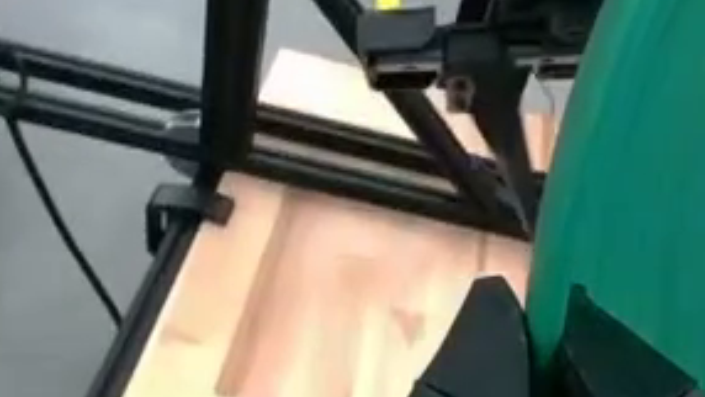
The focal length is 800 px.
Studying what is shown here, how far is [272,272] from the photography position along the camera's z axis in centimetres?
61.4

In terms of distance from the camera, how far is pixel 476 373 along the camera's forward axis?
7.6 cm

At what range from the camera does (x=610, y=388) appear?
0.237 feet

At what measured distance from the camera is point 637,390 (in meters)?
0.071

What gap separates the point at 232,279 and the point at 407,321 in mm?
132

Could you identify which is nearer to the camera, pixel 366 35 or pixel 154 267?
pixel 366 35

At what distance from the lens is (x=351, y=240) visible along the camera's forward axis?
0.650m

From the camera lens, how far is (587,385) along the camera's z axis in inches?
2.93

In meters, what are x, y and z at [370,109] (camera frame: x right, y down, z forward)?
(0.020, -0.083, 0.753)

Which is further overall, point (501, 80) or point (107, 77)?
point (107, 77)

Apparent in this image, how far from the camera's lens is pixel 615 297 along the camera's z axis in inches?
4.64

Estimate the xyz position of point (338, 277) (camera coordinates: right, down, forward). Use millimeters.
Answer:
(-8, 60, 620)

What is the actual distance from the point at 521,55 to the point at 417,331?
310 millimetres

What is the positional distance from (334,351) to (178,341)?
0.343 ft

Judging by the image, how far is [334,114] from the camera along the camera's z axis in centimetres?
73.8

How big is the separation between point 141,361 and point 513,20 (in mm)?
347

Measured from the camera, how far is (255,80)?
2.081 ft

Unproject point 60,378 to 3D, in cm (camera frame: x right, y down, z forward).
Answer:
(-47.3, 29.6, 138.9)

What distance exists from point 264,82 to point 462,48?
45.3 cm

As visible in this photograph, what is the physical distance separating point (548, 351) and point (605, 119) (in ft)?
0.089
